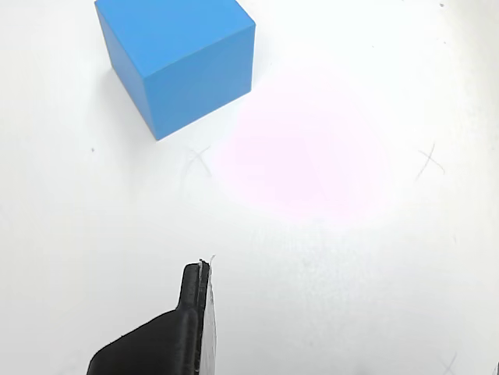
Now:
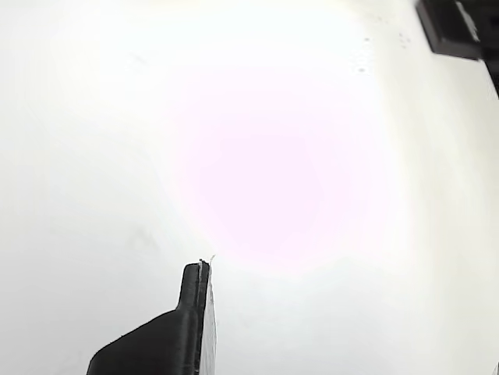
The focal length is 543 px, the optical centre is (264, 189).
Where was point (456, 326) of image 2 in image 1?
out of view
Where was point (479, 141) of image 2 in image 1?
out of view
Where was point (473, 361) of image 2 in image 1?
out of view
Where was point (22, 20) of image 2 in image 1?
out of view
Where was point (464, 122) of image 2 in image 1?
out of view
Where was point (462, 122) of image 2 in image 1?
out of view
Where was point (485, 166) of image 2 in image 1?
out of view
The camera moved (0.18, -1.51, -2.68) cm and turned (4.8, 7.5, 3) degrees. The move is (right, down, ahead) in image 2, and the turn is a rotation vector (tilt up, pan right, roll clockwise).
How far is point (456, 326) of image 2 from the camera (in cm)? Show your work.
In image 1: out of view, so can't triangulate
Depth ≈ 23.0 cm
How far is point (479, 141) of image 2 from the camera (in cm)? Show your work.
In image 1: out of view, so can't triangulate
Depth ≈ 27.8 cm
